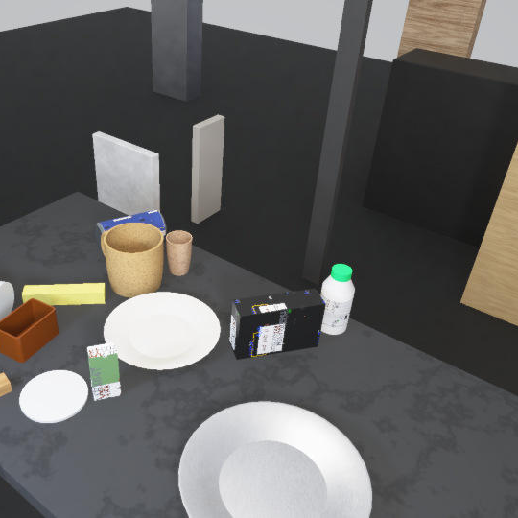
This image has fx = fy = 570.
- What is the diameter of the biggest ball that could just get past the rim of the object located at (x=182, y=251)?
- 4.3 centimeters
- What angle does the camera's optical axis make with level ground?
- 34°
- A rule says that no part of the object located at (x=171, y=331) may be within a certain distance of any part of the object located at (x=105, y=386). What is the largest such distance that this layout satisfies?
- 2.7 centimeters
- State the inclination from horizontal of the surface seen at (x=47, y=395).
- 0°
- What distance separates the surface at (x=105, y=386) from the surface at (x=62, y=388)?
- 6.7 centimeters
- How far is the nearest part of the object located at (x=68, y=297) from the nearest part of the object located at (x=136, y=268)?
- 1.2 centimeters
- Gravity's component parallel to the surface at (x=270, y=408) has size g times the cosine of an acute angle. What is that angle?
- 66°
